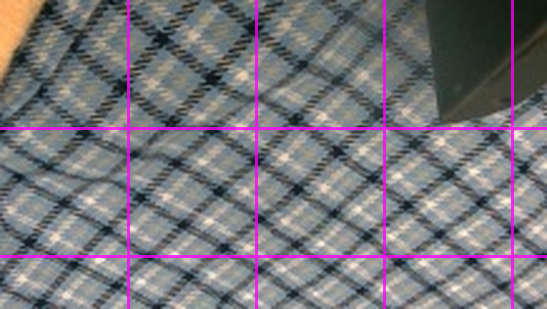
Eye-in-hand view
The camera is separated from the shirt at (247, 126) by 10 cm.
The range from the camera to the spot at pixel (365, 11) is 9 cm.
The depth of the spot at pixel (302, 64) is 9 cm.
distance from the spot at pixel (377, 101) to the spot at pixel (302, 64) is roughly 2 cm
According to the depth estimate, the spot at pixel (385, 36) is 10 cm from the camera.
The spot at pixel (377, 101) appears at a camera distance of 11 cm.
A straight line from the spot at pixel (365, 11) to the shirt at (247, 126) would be 3 cm long.
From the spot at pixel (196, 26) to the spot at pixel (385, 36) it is 3 cm.
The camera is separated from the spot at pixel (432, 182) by 12 cm.
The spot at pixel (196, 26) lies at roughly 9 cm from the camera.
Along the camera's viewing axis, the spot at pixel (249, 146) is 11 cm out.
